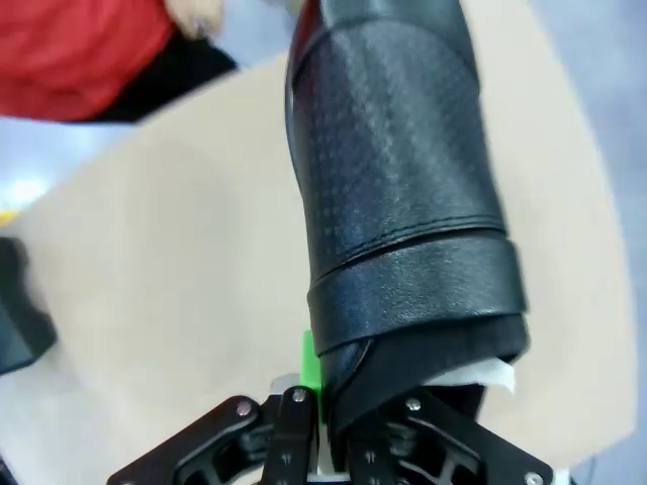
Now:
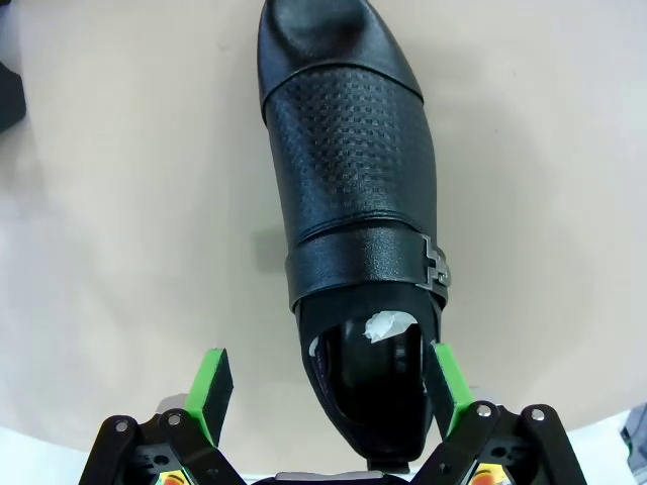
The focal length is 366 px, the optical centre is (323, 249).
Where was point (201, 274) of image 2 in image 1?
[164, 427]
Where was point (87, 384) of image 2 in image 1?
out of view
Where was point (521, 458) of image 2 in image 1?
on the gripper
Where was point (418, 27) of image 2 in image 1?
[233, 300]
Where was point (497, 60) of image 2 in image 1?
[280, 308]
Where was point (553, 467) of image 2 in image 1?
on the gripper
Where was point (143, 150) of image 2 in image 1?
[123, 366]
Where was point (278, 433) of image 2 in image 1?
out of view
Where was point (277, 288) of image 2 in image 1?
hidden
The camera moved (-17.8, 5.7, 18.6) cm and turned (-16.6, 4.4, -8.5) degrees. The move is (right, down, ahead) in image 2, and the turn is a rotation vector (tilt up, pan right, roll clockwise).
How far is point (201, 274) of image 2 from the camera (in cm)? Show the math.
Match in image 1: (164, 427)
Lens distortion: too large to triangulate
Depth ≈ 25.1 cm
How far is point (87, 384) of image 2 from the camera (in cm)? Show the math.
Match in image 1: out of view, so can't triangulate
Depth ≈ 31.6 cm
